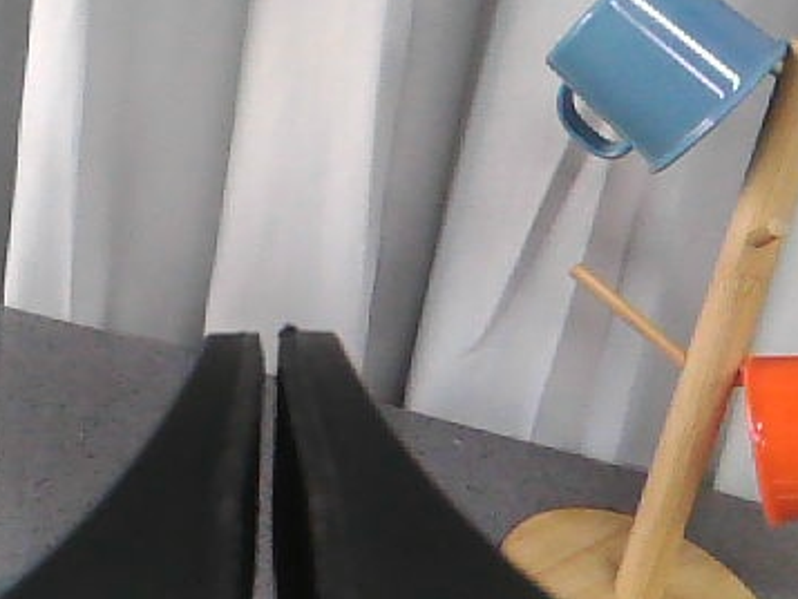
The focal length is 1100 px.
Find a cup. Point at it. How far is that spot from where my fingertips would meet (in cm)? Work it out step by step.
Where the fingertips would meet: pixel (293, 448), depth ≈ 11.7 cm
Cup: pixel (658, 59), depth ≈ 43.4 cm
Ahead = object depth - fingertip depth = 43.4 - 11.7 = 31.7 cm
Right of the fingertips ≈ 15.1 cm
Down from the fingertips ≈ -6.6 cm
Total distance = √(ahead² + right² + down²) = √(31.7² + 15.1² + (-6.6)²) = 35.7 cm
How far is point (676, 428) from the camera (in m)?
0.496
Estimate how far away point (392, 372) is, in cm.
69.8
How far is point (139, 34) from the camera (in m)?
0.659
